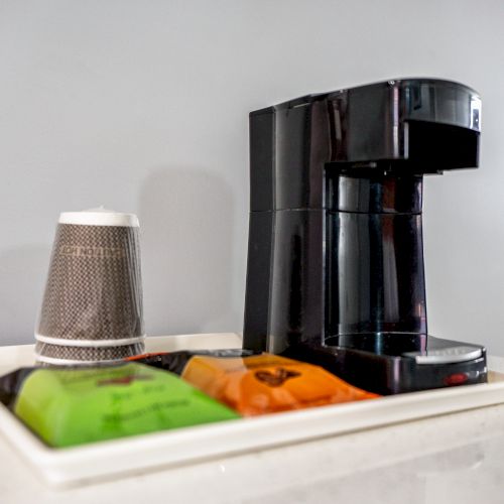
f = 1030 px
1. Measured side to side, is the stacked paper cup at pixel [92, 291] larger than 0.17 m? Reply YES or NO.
NO.
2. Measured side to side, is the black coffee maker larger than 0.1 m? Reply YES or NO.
YES.
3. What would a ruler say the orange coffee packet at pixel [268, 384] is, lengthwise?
Roughly 0.137 m.
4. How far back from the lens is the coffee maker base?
Roughly 0.760 m.
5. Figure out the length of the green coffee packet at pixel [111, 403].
Roughly 0.141 m.
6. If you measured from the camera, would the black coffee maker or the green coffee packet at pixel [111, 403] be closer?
The green coffee packet.
